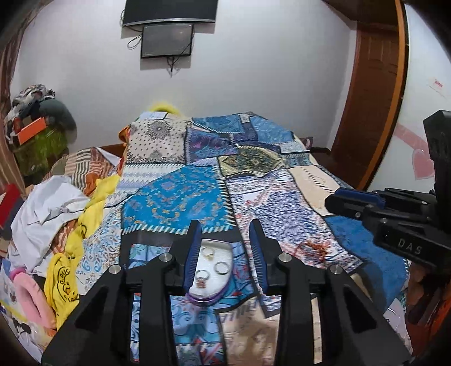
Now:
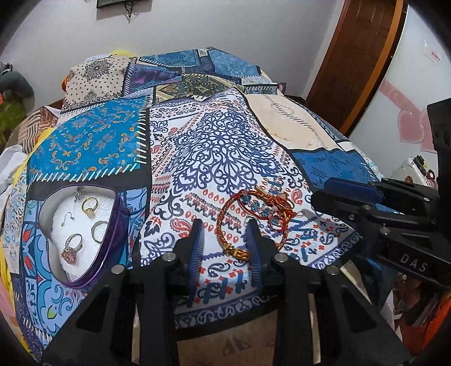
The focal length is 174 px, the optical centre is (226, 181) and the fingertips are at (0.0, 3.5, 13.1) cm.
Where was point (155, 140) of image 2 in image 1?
[237, 209]
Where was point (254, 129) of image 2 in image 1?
[302, 203]
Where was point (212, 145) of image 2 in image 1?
[282, 217]
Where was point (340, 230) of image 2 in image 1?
[351, 259]
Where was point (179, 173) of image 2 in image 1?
[267, 233]
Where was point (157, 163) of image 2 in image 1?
[243, 226]
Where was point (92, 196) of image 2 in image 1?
[204, 246]
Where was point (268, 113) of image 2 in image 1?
[308, 186]
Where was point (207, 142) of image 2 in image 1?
[279, 215]
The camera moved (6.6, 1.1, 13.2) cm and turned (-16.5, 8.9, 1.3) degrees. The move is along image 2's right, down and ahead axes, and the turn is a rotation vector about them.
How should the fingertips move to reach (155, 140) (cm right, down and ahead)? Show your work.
Same point in image 1: (237, 209)
Lens distortion: too large to triangulate
Estimated depth ≈ 22.2 cm
Right of the camera ≈ -9.7 cm
Down from the camera ≈ -5.6 cm
Offset = (right, down, depth) - fingertips = (-9.7, -5.6, 22.2) - (0.0, 3.5, 13.1) = (-9.7, -9.1, 9.1) cm
If I closed now, would that point be between the fingertips? no
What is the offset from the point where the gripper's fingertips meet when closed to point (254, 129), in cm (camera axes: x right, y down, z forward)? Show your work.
Same point in image 1: (302, 203)
Lens distortion: too large to triangulate
Estimated depth ≈ 21.9 cm
Right of the camera ≈ 3.8 cm
Down from the camera ≈ -6.8 cm
Offset = (right, down, depth) - fingertips = (3.8, -6.8, 21.9) - (0.0, 3.5, 13.1) = (3.8, -10.3, 8.8) cm
If I closed now, would that point be between the fingertips? no
